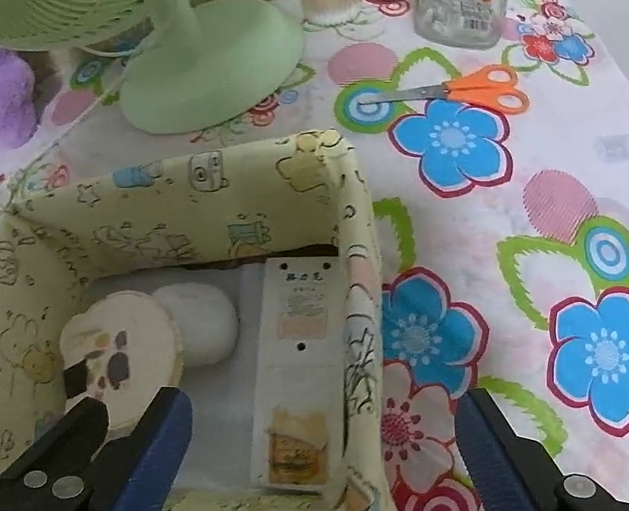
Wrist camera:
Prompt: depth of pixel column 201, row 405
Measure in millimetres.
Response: Approximately 240 mm.

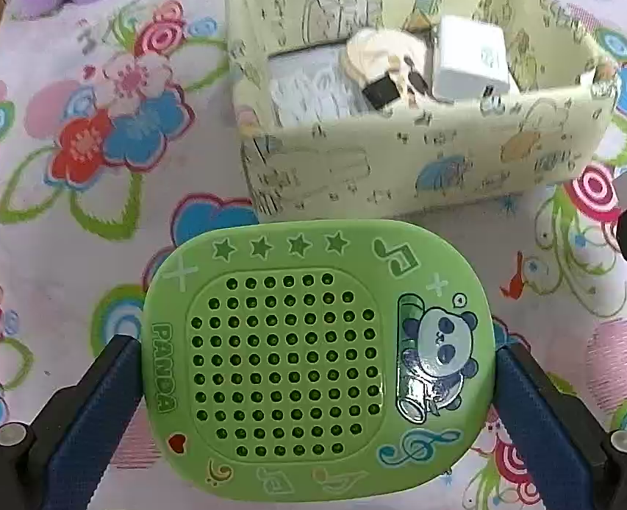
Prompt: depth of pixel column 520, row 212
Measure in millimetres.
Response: Approximately 270 mm.

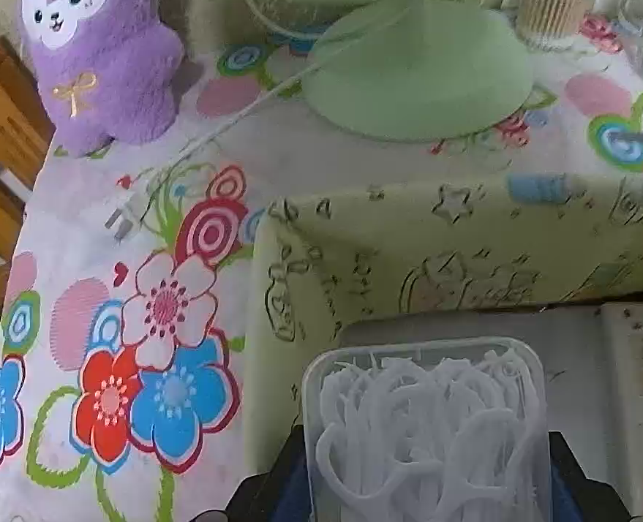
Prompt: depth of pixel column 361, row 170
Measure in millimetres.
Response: Approximately 283 mm.

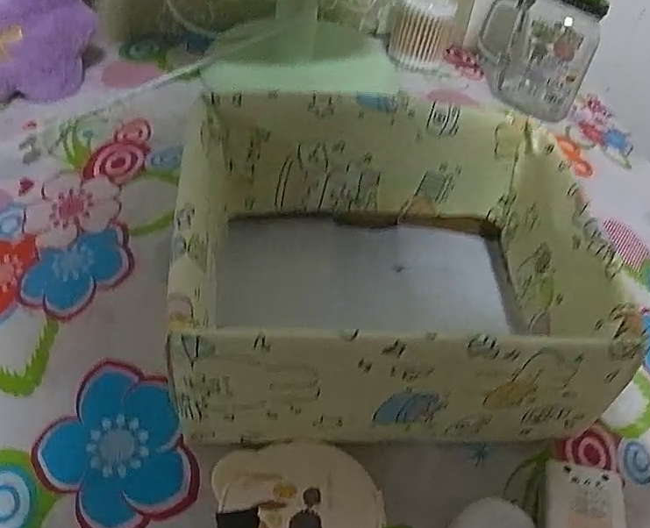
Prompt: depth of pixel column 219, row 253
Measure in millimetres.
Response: Approximately 309 mm.

